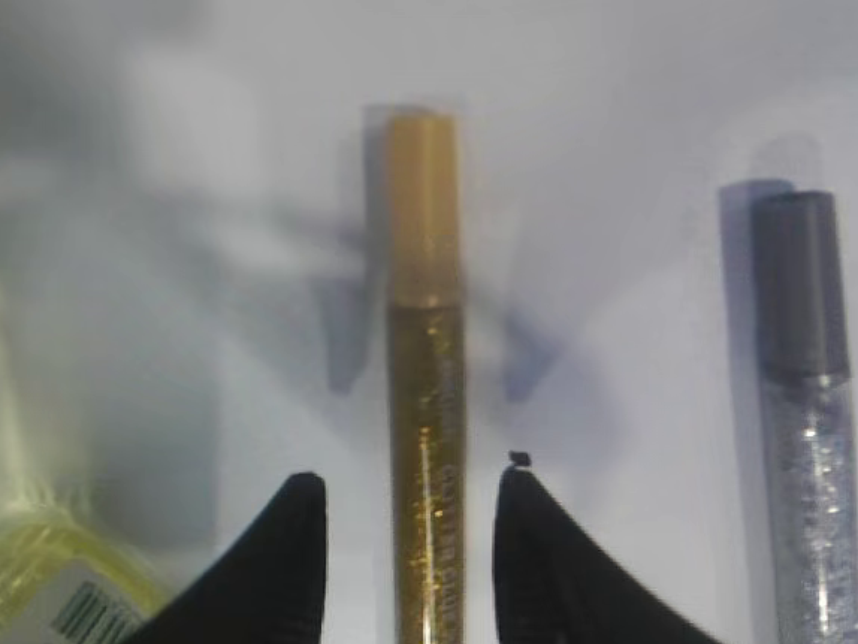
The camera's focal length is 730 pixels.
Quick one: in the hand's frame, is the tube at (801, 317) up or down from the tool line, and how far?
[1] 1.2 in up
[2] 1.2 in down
1

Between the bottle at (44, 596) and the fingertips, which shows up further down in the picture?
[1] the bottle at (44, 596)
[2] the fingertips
1

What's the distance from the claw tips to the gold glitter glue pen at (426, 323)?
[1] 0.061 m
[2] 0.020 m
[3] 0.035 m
3

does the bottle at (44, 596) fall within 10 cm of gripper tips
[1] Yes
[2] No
1

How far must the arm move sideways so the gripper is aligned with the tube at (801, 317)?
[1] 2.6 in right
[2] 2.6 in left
1

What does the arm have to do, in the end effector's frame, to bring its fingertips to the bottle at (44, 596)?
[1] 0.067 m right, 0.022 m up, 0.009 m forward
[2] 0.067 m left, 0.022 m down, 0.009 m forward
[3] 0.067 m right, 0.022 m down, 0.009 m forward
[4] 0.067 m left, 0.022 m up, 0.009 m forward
2

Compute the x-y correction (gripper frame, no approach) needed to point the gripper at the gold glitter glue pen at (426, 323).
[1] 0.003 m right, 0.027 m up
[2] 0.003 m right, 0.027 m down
1

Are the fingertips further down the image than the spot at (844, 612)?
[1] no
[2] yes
1

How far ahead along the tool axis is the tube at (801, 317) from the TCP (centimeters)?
1.8 cm

